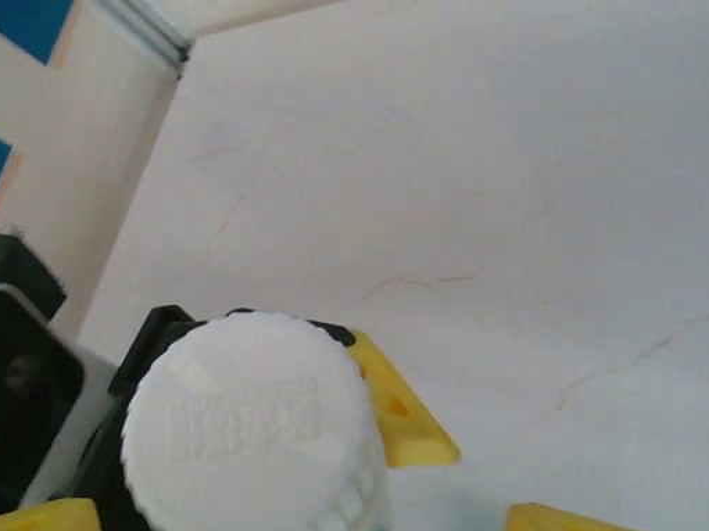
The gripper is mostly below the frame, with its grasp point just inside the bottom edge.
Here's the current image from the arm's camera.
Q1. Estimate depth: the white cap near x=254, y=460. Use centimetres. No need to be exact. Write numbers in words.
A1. Eight centimetres.

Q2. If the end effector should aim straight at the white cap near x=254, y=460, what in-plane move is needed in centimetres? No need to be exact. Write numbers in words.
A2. Left one centimetre, then up two centimetres.

